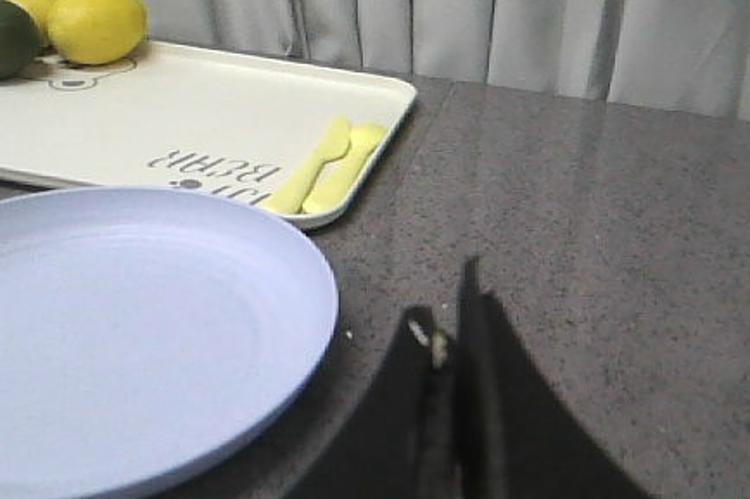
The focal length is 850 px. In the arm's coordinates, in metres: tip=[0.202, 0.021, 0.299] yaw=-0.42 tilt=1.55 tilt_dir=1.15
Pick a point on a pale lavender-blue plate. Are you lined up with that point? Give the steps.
Pale lavender-blue plate: pixel (71, 346)
Going straight down, the gripper lands: below the image
Offset right in the image ~ -0.166 m
Offset up in the image ~ 0.237 m
Image right, in the arm's axes = (cos(yaw), sin(yaw)) = (cos(-0.42), sin(-0.42)) = (0.913, -0.408)
Image up, in the arm's axes = (-sin(yaw), cos(yaw)) = (0.408, 0.913)
Move = offset right * image right + offset up * image up = -0.166 * (0.913, -0.408) + 0.237 * (0.408, 0.913) = (-0.055, 0.284) m
Target = tip + move = (0.202, 0.021) + (-0.055, 0.284) = (0.147, 0.305) m
Length of the move = sqrt((-0.055)**2 + 0.284**2) = 0.289 m
Lined up (within 0.02 m)? 0.289 >= 0.02, so no
